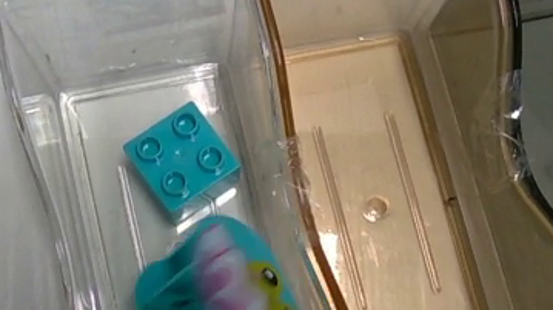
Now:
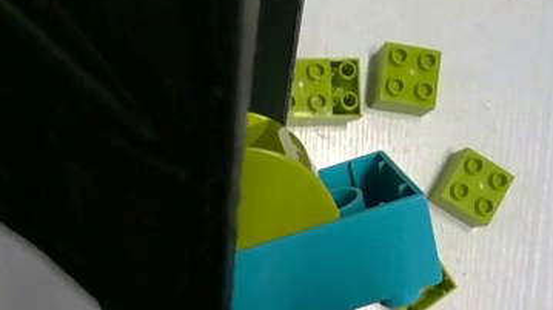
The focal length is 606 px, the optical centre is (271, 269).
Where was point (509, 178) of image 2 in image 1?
out of view
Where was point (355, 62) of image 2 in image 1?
out of view
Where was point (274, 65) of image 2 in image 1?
moved
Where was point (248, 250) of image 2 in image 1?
out of view
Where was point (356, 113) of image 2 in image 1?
out of view
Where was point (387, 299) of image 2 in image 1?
moved
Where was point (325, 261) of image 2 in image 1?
out of view
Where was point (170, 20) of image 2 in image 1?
moved
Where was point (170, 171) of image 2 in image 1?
moved
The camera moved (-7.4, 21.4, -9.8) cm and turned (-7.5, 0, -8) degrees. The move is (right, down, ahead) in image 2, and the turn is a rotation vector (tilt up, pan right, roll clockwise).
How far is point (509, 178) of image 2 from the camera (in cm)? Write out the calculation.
Match in image 1: out of view, so can't triangulate
Estimated depth ≈ 32.6 cm
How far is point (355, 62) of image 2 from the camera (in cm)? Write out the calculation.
Match in image 1: out of view, so can't triangulate
Estimated depth ≈ 32.0 cm
